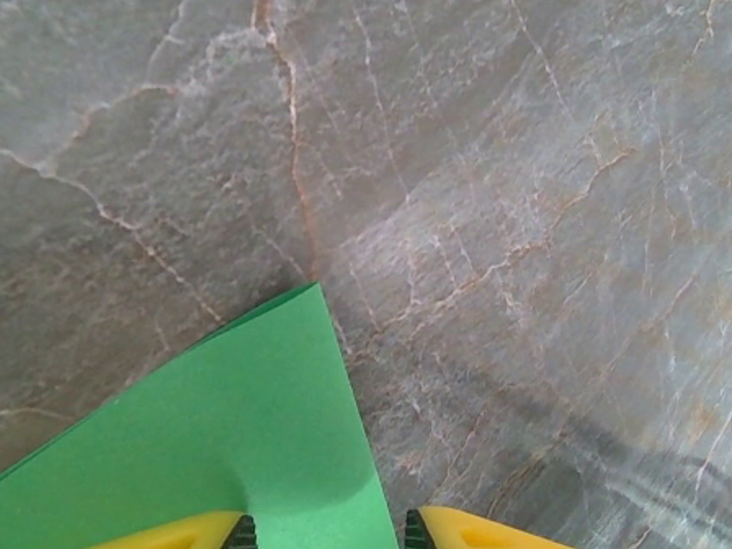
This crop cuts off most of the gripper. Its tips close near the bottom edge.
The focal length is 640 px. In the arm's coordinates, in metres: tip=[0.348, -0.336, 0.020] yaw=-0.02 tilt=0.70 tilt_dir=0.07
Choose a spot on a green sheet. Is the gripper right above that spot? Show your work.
Green sheet: at (245, 424)
Spot straight below the gripper: (297, 511)
Offset right in the image ≈ -0.007 m
Offset up in the image ≈ 0.019 m
Image right, in the arm's axes = (cos(yaw), sin(yaw)) = (cos(-0.02), sin(-0.02)) = (1.000, -0.020)
Image up, in the arm's axes = (-sin(yaw), cos(yaw)) = (0.020, 1.000)
Move = offset right × image right + offset up × image up = -0.007 × (1.000, -0.020) + 0.019 × (0.020, 1.000) = (-0.007, 0.019) m
Goal = tip + move = (0.348, -0.336) + (-0.007, 0.019) = (0.341, -0.317) m
Length of the move = √((-0.007)² + 0.019²) = 0.02025 m
Lined up (within 0.02 m)? 0.02025 ≥ 0.02, so no
